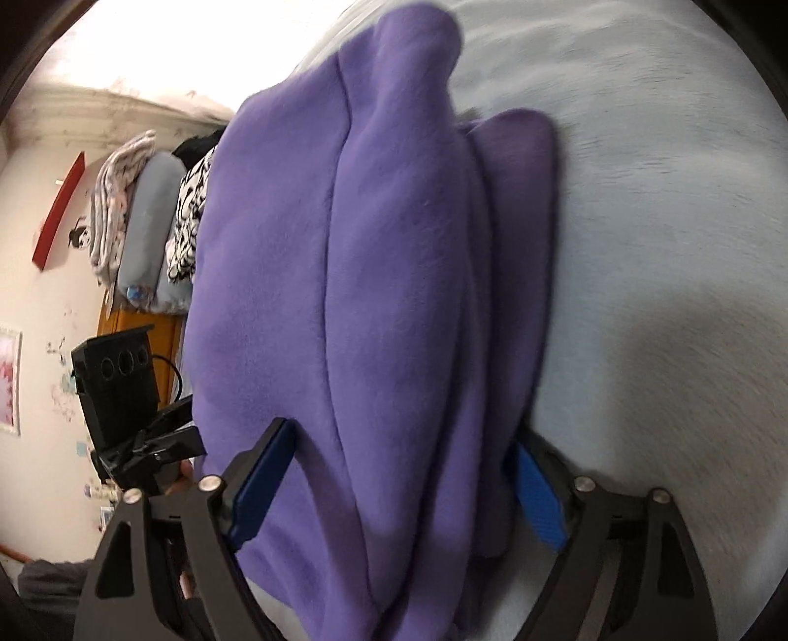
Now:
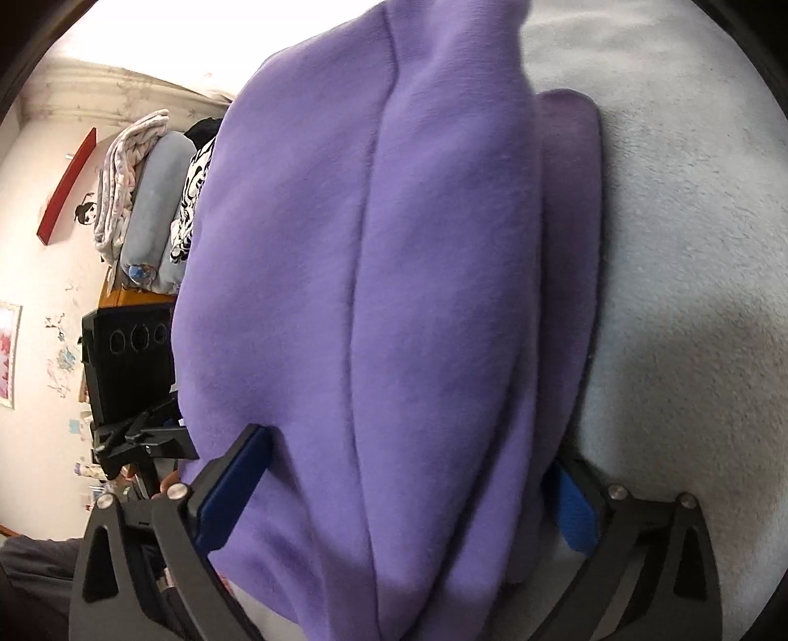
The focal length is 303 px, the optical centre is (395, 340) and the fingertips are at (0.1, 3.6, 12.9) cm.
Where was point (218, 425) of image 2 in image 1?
[224, 431]
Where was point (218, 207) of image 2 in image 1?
[215, 241]
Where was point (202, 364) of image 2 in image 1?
[207, 377]
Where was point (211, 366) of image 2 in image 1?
[214, 379]
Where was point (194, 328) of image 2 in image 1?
[200, 346]
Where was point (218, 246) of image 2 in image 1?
[216, 279]
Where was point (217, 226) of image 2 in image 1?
[215, 260]
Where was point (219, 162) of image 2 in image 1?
[212, 201]
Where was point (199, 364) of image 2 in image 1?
[205, 377]
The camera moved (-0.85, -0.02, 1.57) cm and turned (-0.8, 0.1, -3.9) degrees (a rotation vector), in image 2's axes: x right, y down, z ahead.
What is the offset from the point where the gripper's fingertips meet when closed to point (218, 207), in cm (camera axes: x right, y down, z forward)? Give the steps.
In image 1: (215, 241)
Lens distortion: too large to triangulate
Depth by eye: about 11.3 cm
Right of the camera: about -8.2 cm
Down from the camera: about -6.2 cm
Offset = (right, down, depth) - fingertips = (-8.2, -6.2, 11.3) - (0.1, 3.6, 12.9) = (-8.3, -9.8, -1.6) cm
Between the fingers? no
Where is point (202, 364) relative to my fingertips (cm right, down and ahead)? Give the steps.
In image 1: (207, 377)
Lens distortion: too large to triangulate
Depth by eye: about 11.3 cm
Right of the camera: about -8.5 cm
Down from the camera: about 1.1 cm
Offset = (right, down, depth) - fingertips = (-8.5, 1.1, 11.3) - (0.1, 3.6, 12.9) = (-8.6, -2.5, -1.6) cm
Between the fingers? no
